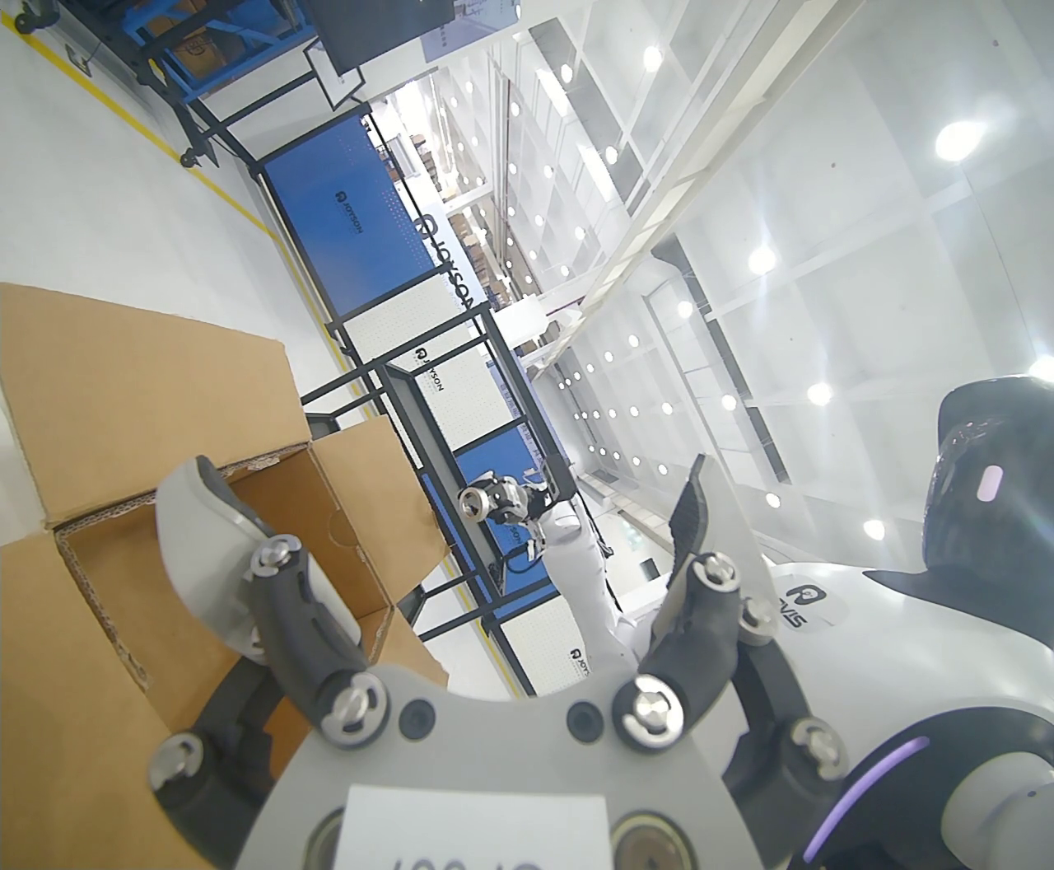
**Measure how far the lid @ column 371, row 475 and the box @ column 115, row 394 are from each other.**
31.2 centimetres

